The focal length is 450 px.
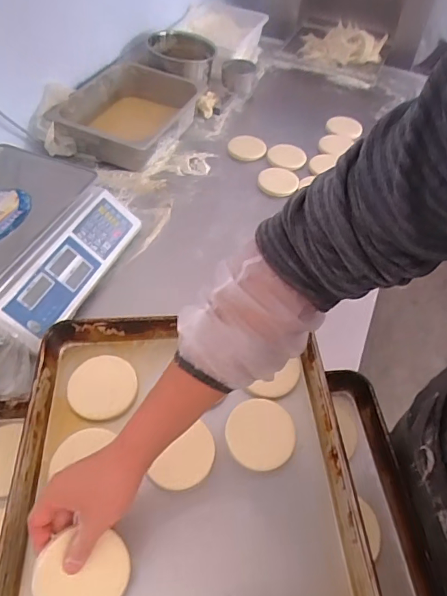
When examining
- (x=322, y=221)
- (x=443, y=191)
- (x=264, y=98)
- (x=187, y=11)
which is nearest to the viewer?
(x=443, y=191)

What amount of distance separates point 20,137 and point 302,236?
0.840 m

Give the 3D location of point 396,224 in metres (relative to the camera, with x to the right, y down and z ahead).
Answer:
(0.121, -0.052, 0.313)

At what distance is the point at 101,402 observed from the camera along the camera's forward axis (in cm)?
65.3

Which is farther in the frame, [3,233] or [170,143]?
[170,143]

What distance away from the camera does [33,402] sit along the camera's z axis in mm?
616

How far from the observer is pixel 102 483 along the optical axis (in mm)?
462

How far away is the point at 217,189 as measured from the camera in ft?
3.458

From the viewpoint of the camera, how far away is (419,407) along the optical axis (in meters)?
0.635

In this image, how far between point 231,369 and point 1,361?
415 mm

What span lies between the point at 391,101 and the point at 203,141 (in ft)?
2.296

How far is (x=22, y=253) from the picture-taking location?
75.6 centimetres

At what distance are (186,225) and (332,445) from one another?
21.64 inches

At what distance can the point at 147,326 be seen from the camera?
2.309ft

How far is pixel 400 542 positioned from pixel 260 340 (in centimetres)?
38.7

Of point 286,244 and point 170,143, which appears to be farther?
point 170,143

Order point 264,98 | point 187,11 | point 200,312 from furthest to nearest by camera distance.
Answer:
point 187,11 → point 264,98 → point 200,312

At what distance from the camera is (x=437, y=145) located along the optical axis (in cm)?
27.9

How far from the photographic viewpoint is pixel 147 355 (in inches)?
27.68

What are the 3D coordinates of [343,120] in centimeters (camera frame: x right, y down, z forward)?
(33.2, -49.2, 122.5)

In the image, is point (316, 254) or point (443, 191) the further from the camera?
point (316, 254)

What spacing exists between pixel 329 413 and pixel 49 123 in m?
0.859

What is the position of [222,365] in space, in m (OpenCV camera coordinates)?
(-0.001, 0.063, 0.434)
